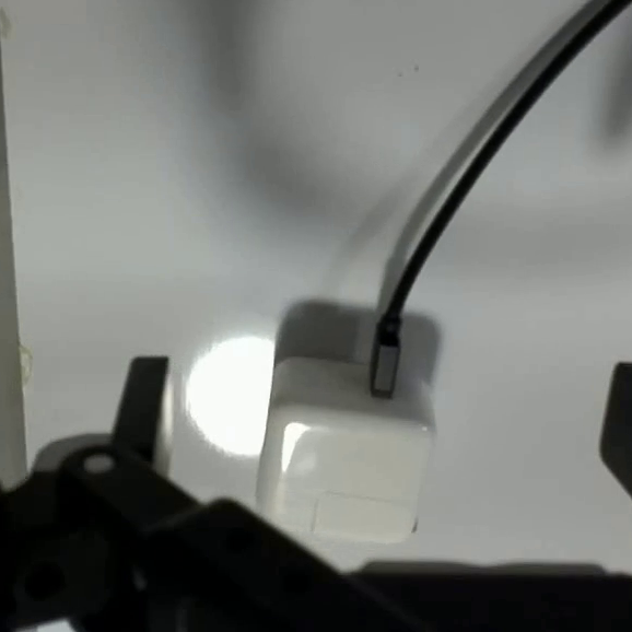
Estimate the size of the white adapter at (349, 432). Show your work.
True span: about 4.8 cm
Opposite edges: (332, 537), (361, 364)
Apparent span = sqrt((361 - 332)^2 + (537 - 364)^2) = 175 px
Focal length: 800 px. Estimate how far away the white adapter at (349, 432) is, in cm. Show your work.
Depth = focal length * true span / apparent span = 800 * 4.8 / 175 = 21.9 cm
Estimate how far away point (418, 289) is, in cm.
22.4
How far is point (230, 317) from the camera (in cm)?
23.4
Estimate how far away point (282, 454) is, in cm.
21.2
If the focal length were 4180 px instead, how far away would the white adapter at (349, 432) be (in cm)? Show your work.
Depth = focal length * true span / apparent span = 4180 * 4.8 / 175 = 114.7 cm
